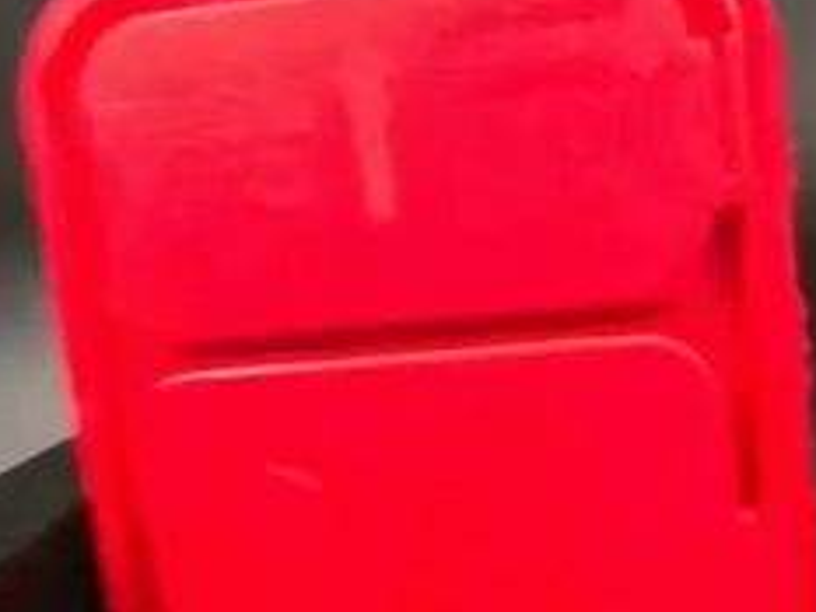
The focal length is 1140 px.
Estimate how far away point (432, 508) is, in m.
0.072
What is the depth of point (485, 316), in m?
0.071
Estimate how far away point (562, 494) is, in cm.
7.1
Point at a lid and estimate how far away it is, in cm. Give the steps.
Pixel: (408, 113)
Endpoints: (86, 420), (805, 355)
Size in pixels = √((805 − 86)² + (420 − 355)²) = 722 px
True size ≈ 4.6 cm
Depth = focal length × true size / size in pixels = 1140 × 4.6 / 722 = 7.3 cm
